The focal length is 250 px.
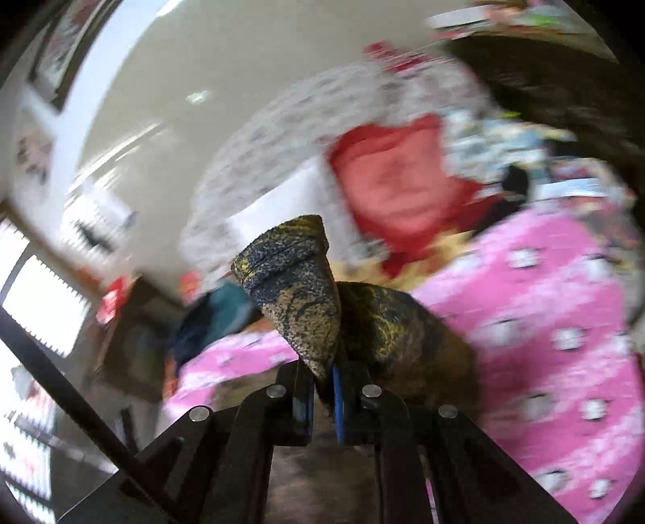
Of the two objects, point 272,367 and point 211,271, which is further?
point 211,271

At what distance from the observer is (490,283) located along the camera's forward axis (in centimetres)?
31.6

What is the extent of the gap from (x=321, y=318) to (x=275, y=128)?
28.85 inches

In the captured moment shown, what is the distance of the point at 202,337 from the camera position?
726 mm

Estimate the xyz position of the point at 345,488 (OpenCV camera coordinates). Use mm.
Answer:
(40, 311, 263)

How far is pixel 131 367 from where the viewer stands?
135.0 centimetres

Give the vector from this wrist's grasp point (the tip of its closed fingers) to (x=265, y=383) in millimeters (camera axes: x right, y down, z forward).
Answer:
(-122, 204, 387)

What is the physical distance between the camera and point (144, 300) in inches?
65.26

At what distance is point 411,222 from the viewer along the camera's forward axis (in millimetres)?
567

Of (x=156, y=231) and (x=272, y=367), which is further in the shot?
(x=156, y=231)

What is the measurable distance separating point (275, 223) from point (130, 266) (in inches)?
65.49

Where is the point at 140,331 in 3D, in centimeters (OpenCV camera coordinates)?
(-141.1, 43.4, 156.3)

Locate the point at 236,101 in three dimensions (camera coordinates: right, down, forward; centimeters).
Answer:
(-35.8, -76.5, 84.1)

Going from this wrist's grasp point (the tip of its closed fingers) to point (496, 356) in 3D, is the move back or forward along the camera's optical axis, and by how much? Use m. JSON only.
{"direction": "forward", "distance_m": 0.149}

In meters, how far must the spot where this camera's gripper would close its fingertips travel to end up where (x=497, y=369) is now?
0.306

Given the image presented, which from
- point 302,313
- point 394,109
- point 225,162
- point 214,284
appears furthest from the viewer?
point 214,284

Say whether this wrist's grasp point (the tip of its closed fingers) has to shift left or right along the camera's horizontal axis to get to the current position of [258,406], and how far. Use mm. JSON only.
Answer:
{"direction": "left", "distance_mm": 21}

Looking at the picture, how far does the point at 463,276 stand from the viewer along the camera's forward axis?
14.57 inches

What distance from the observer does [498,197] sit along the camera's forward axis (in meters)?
0.395

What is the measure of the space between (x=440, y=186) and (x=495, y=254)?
0.244m

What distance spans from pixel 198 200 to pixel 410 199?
2.537 ft

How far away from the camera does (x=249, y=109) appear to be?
872mm

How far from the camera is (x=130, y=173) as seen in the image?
1.037m

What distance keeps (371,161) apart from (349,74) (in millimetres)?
277

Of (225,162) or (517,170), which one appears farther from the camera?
(225,162)

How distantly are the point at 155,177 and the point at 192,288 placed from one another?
28.48 inches

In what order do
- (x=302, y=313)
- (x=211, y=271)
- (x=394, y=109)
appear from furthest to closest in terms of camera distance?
1. (x=211, y=271)
2. (x=394, y=109)
3. (x=302, y=313)
